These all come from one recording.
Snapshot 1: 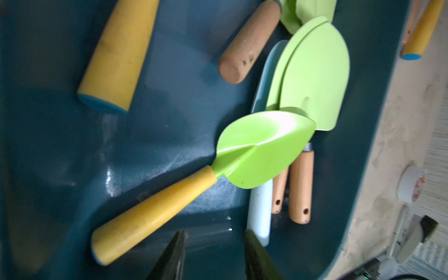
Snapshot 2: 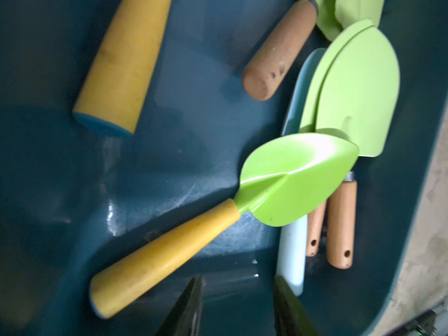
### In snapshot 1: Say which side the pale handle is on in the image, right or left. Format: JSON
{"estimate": "left"}

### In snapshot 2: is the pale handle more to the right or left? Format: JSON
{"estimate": "left"}

